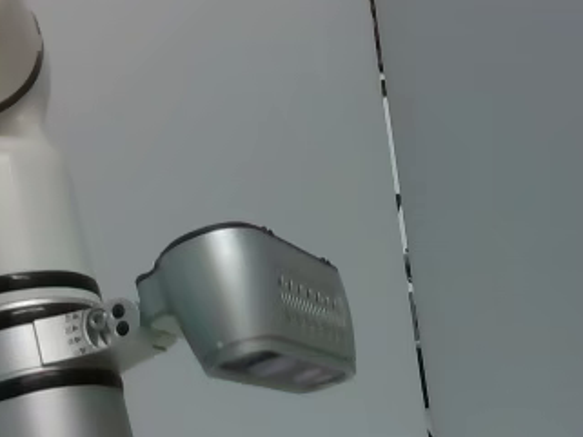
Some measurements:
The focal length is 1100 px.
### Compute the depth of the spot at (518, 164) in camera coordinates.
[1] 208 millimeters
[2] 413 millimeters
[3] 818 millimeters
[4] 105 millimeters
3

### Compute the depth of the spot at (275, 162) in camera coordinates.
[1] 603 millimeters
[2] 246 millimeters
[3] 944 millimeters
[4] 385 millimeters
3

### Compute the depth of the spot at (547, 53) in camera coordinates.
[1] 6872 millimeters
[2] 1610 millimeters
[3] 779 millimeters
[4] 3326 millimeters
3

### Compute the depth of the spot at (113, 93) in camera coordinates.
[1] 544 millimeters
[2] 327 millimeters
[3] 196 millimeters
[4] 907 millimeters
4

### Compute the depth of the spot at (378, 60) in camera coordinates.
[1] 3346 millimeters
[2] 985 millimeters
[3] 1816 millimeters
[4] 6166 millimeters
2

### Compute the depth of the spot at (427, 33) in camera coordinates.
[1] 915 millimeters
[2] 432 millimeters
[3] 204 millimeters
[4] 1938 millimeters
1

